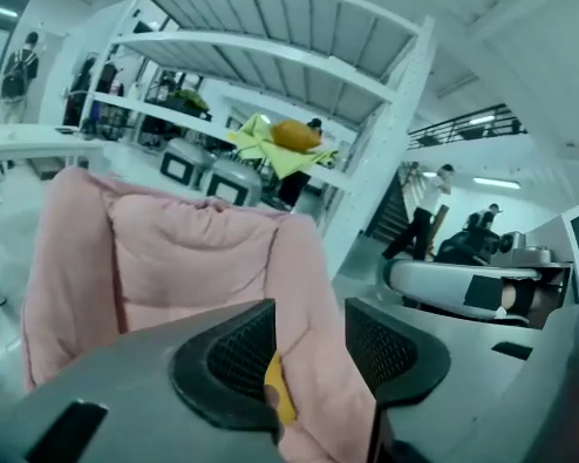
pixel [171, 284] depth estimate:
31.5 cm
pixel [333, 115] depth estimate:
104.2 cm
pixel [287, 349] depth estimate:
42.7 cm
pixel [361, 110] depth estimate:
80.6 cm
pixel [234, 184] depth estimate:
89.0 cm
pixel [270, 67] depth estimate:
69.9 cm
